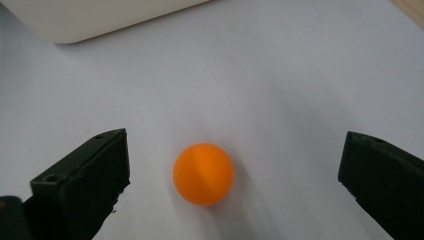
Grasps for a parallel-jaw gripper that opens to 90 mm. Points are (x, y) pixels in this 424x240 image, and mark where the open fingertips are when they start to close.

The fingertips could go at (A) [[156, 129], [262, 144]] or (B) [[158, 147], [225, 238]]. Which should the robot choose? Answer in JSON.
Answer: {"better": "B", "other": "slips"}

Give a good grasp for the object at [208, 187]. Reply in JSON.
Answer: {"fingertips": [[162, 193], [245, 163]]}

